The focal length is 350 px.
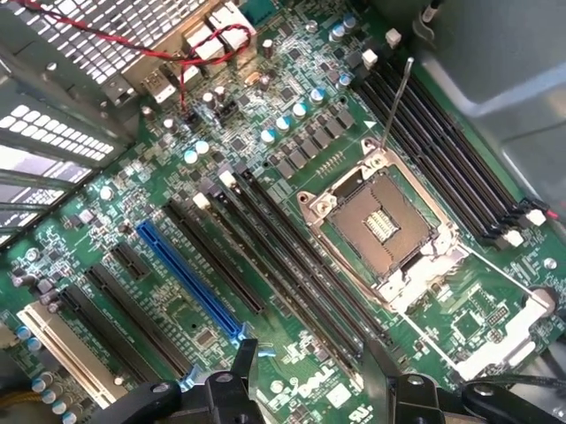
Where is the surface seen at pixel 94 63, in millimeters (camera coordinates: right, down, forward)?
(-89, -73, 164)

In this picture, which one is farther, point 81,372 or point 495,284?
point 495,284

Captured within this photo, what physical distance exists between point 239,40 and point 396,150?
120 millimetres

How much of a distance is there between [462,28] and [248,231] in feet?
0.556

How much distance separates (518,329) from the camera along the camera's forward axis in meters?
0.185

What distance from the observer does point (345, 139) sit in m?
0.228

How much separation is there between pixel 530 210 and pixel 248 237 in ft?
0.598

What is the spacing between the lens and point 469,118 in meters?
0.233

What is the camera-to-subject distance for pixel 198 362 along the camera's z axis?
0.222 meters

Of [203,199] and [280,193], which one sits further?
[280,193]

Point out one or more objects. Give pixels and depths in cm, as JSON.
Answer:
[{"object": "open processor socket", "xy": [386, 224], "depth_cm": 23.0}]

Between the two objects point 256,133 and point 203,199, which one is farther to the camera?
point 256,133

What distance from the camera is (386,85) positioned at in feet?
0.751

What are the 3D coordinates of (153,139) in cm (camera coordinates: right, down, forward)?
(-8.2, -4.9, 21.9)

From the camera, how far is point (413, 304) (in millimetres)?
233

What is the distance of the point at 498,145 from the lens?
0.749ft

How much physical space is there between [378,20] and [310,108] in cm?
7.6

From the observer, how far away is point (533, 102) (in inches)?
7.27
